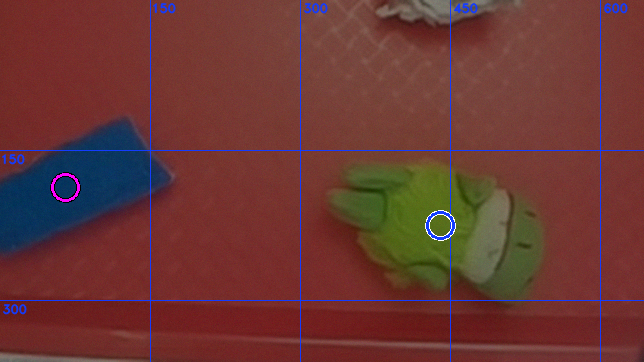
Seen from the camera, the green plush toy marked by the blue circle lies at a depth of twenty-six centimetres.
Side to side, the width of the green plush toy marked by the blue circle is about four centimetres.
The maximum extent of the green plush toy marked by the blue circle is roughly seven centimetres.
